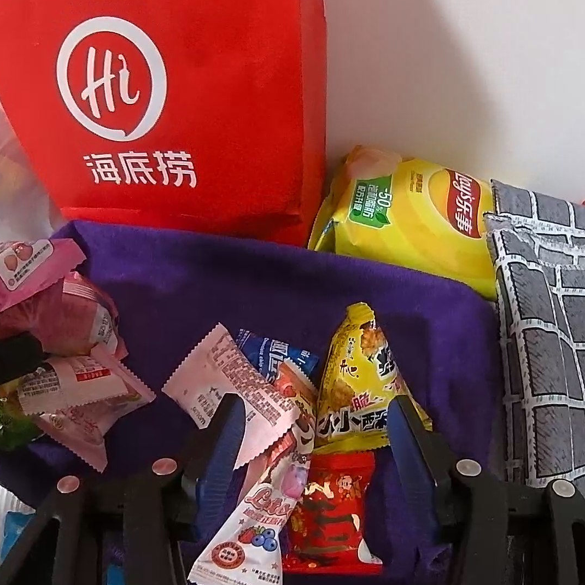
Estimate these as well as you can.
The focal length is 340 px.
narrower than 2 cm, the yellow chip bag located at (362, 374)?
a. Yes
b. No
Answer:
b
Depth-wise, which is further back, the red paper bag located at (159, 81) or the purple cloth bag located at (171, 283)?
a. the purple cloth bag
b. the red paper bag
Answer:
a
